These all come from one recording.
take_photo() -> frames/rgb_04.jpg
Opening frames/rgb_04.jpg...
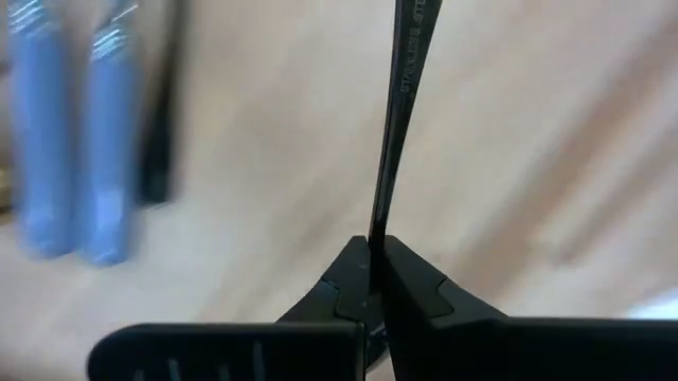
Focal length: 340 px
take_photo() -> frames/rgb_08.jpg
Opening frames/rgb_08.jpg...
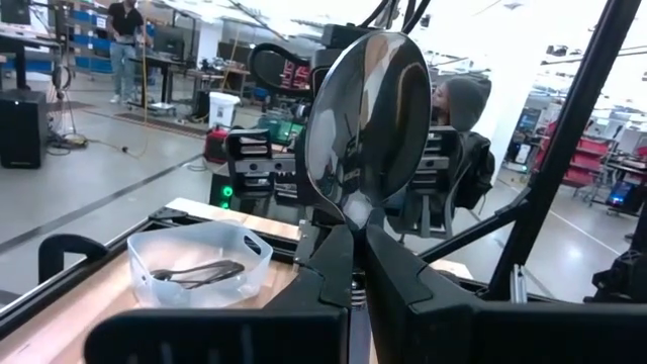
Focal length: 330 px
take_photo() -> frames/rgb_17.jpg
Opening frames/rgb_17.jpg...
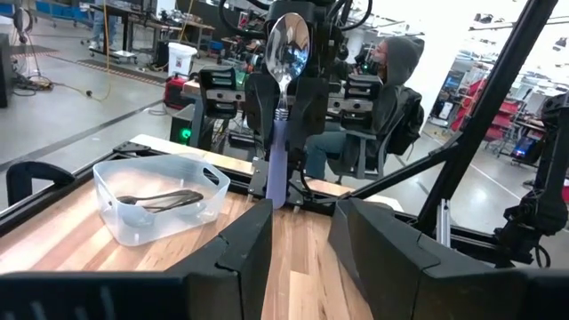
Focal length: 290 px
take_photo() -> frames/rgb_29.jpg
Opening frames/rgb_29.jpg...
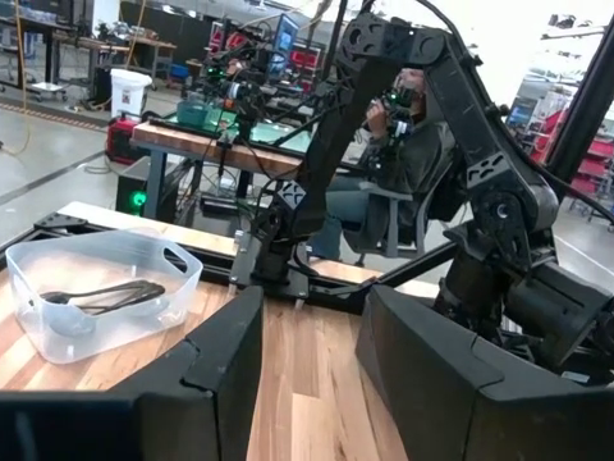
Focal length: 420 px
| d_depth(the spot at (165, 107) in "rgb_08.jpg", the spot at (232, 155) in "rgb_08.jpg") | 487.3 cm |
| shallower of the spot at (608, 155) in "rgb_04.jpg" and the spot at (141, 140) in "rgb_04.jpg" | The spot at (141, 140) in "rgb_04.jpg" |
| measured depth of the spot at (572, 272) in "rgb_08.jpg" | 287.0 cm |
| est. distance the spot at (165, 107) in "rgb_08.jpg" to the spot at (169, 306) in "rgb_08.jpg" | 541.8 cm |
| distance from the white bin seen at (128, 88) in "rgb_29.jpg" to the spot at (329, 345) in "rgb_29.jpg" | 466.1 cm |
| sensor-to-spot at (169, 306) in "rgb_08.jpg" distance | 45.2 cm |
